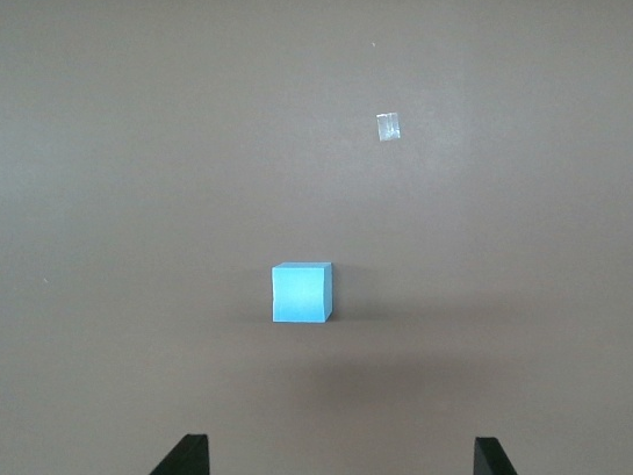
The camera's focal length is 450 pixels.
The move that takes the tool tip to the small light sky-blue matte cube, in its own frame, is 0.066 m left, 0.023 m up and 0.335 m forward.
